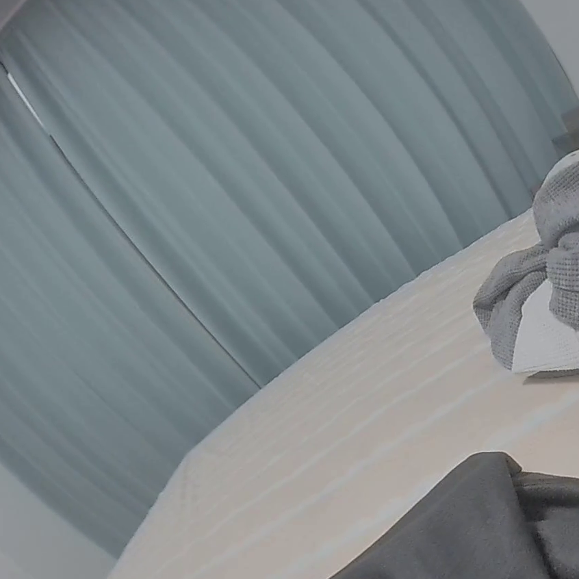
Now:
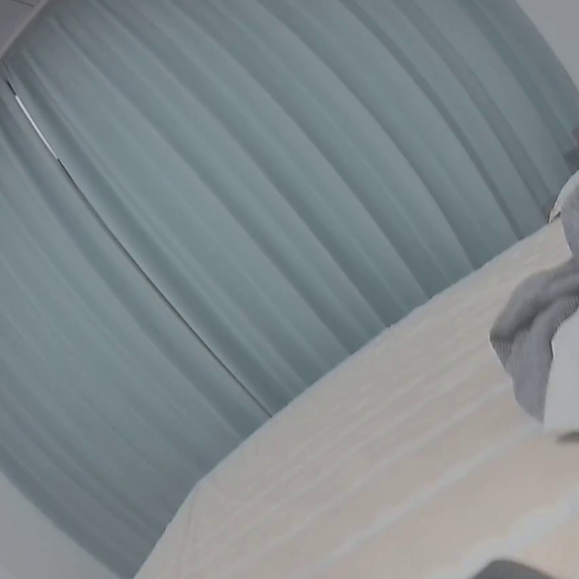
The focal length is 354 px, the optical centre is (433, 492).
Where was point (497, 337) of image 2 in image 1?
[479, 305]
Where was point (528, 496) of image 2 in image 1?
[499, 421]
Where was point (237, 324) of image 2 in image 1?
[232, 298]
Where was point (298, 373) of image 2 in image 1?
[291, 349]
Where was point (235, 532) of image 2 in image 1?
[239, 482]
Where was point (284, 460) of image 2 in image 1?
[284, 421]
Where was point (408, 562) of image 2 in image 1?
[405, 475]
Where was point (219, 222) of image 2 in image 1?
[216, 198]
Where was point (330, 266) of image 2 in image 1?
[324, 243]
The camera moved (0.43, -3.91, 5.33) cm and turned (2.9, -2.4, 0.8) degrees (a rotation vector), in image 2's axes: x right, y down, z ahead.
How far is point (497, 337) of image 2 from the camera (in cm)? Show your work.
Same point in image 1: (479, 305)
Lens distortion: too large to triangulate
Estimated depth ≈ 27.7 cm
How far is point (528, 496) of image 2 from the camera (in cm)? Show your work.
Same point in image 1: (499, 421)
Lens distortion: small
Corrected for the turn = (499, 421) rotated by (-2.9, 2.4, -0.8) degrees = (513, 438)
Disparity in y = 438 − 496 = -58 px
Pixels from centre = 438 − 492 = -54 px
Depth = (focal length × move down − pixels from centre × move ahead) / disparity = (354 × (-3.91) − (-54) × 5.33) / (-58) = (-1384.14 − (-287.82)) / (-58) = -1096.32 / (-58) = 18.9 cm
